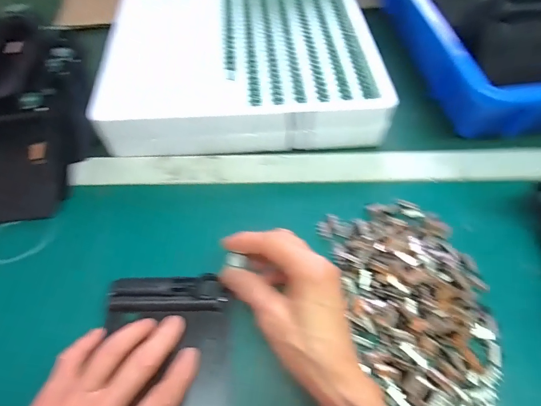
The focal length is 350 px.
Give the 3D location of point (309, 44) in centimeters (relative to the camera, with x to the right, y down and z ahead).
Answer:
(5.0, -20.2, 43.9)

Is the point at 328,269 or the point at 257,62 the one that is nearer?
the point at 328,269

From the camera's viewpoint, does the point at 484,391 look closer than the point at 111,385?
No

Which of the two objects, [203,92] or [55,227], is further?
[203,92]

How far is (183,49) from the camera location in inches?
16.47

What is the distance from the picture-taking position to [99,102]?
0.354 metres

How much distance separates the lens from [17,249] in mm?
324

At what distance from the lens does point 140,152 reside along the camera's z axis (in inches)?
14.81

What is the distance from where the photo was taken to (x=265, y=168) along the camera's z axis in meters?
0.387

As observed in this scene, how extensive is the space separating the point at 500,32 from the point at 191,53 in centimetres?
33.9

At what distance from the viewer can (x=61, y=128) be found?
36.0cm

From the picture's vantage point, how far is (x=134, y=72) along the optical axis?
38.2 centimetres

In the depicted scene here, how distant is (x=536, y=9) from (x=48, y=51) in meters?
0.530

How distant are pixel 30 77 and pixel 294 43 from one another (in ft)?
1.010

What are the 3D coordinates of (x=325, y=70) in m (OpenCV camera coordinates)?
(0.065, -0.156, 0.408)

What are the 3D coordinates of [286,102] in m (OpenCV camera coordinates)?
(0.017, -0.110, 0.376)

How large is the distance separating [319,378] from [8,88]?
383 millimetres

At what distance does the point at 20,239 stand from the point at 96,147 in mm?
123

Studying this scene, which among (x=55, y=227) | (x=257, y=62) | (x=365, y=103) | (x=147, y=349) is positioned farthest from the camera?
(x=257, y=62)

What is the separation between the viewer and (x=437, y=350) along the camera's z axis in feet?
0.916

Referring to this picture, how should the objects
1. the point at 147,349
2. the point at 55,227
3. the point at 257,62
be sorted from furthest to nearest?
the point at 257,62
the point at 55,227
the point at 147,349

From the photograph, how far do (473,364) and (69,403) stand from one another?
0.288m

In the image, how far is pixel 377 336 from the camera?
0.285 meters
